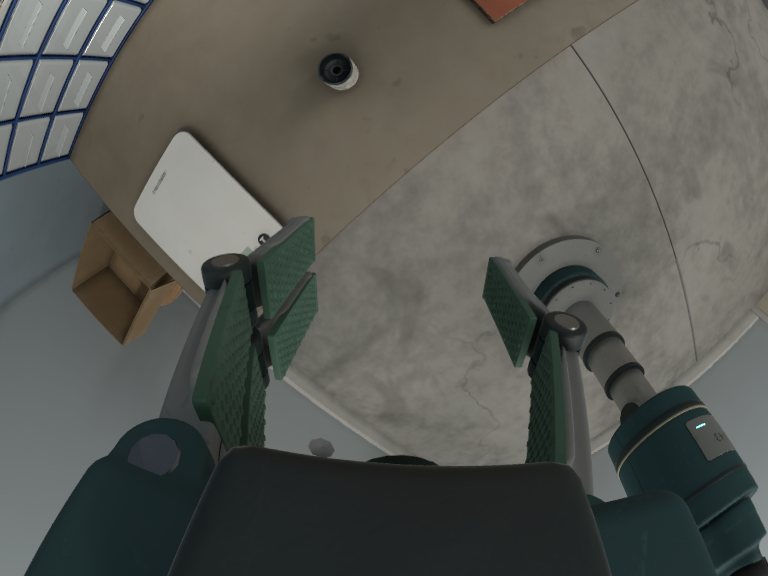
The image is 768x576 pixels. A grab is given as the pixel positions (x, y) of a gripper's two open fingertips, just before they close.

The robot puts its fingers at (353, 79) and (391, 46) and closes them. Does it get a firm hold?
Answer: No

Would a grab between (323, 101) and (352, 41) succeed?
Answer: Yes

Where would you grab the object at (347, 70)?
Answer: [[322, 90], [358, 54]]

